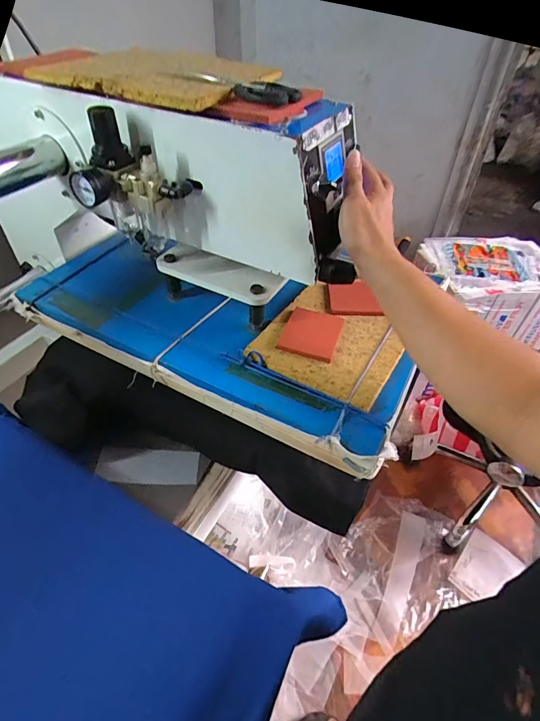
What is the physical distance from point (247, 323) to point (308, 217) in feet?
0.63

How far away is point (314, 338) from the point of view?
56.1 cm

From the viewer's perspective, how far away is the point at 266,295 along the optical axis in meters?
0.54

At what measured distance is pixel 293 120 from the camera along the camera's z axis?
17.02 inches

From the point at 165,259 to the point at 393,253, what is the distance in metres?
0.34

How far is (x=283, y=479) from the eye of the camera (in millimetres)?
582

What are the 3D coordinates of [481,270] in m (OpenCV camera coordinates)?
(0.749, -0.319, 1.418)

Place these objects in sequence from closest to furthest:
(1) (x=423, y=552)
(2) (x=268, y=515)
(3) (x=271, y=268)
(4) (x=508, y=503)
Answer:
(3) (x=271, y=268) → (2) (x=268, y=515) → (1) (x=423, y=552) → (4) (x=508, y=503)

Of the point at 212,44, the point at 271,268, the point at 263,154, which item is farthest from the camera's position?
the point at 212,44

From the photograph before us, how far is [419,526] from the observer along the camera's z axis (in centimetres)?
139.5

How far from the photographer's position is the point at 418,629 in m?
1.22

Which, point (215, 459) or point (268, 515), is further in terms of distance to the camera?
point (268, 515)

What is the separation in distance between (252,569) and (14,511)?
64.0 centimetres

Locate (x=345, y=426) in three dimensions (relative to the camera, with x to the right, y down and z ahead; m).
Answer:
(0.088, 0.077, 0.468)

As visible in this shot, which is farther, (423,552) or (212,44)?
(423,552)

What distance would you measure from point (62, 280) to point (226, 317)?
294 millimetres

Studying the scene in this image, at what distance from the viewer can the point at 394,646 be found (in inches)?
45.85

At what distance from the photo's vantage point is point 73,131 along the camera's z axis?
1.724 ft

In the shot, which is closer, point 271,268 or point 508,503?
point 271,268

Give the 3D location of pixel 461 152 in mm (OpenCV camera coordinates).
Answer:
(593, -642, 1237)

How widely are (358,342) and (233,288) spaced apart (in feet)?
0.63

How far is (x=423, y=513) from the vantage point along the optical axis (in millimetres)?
1450

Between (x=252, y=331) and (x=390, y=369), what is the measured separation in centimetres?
20.1
